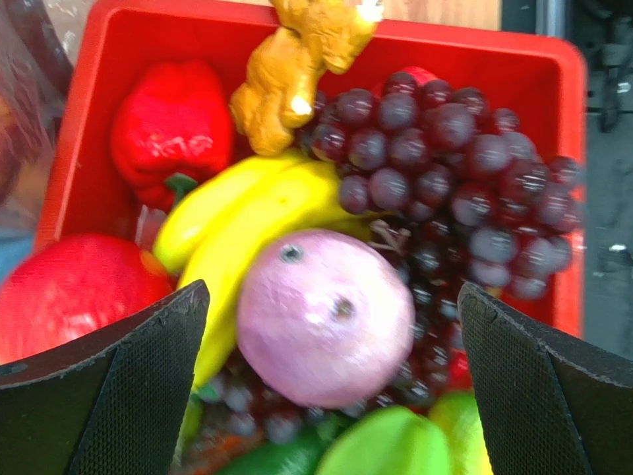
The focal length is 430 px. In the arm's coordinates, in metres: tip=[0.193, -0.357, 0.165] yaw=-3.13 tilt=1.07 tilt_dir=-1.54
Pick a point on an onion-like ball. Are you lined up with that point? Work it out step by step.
Onion-like ball: pixel (324, 317)
Going straight down, the gripper lands at: (335, 300)
Error right in the image ≈ -0.004 m
Error up in the image ≈ -0.007 m
Image right, in the arm's axes = (cos(yaw), sin(yaw)) = (cos(-3.13), sin(-3.13)) = (-1.000, -0.012)
Image up, in the arm's axes = (-sin(yaw), cos(yaw)) = (0.012, -1.000)
Move = error right × image right + error up × image up = -0.004 × (-1.000, -0.012) + (-0.007) × (0.012, -1.000) = (0.004, 0.007) m
Goal = tip + move = (0.193, -0.357) + (0.004, 0.007) = (0.197, -0.350) m
Distance to move = √(0.004² + 0.007²) = 0.008 m
Lined up (within 0.02 m)? 0.008 < 0.02, so yes
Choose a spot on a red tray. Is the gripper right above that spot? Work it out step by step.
Red tray: pixel (512, 60)
Going straight down, the gripper lands at: (335, 300)
Error right in the image ≈ 0.103 m
Error up in the image ≈ 0.146 m
Image right, in the arm's axes = (cos(yaw), sin(yaw)) = (cos(-3.13), sin(-3.13)) = (-1.000, -0.012)
Image up, in the arm's axes = (-sin(yaw), cos(yaw)) = (0.012, -1.000)
Move = error right × image right + error up × image up = 0.103 × (-1.000, -0.012) + 0.146 × (0.012, -1.000) = (-0.101, -0.147) m
Goal = tip + move = (0.193, -0.357) + (-0.101, -0.147) = (0.092, -0.504) m
Distance to move = √((-0.101)² + (-0.147)²) = 0.178 m
Lined up (within 0.02 m)? 0.178 ≥ 0.02, so no
